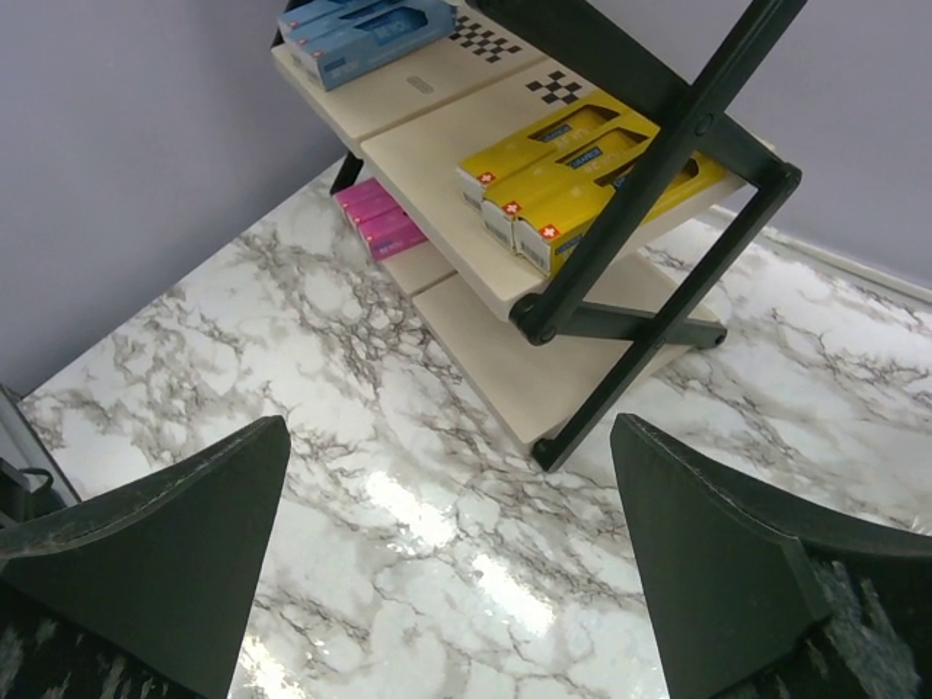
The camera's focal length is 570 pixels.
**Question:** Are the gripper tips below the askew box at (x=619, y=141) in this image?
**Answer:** yes

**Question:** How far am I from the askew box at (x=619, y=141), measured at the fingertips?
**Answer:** roughly 32.8 cm

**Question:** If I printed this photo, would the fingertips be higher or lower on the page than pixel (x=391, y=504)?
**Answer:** higher

